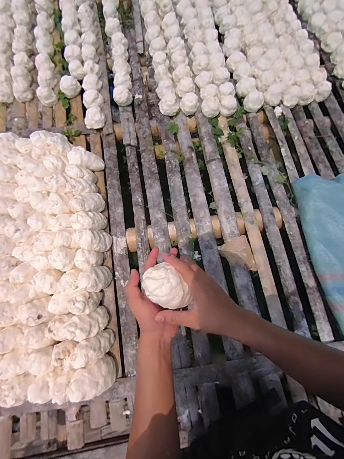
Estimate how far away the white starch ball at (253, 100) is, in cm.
85.6
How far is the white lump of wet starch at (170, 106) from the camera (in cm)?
84.6
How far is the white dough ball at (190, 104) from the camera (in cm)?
85.7
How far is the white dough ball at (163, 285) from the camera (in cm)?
37.3
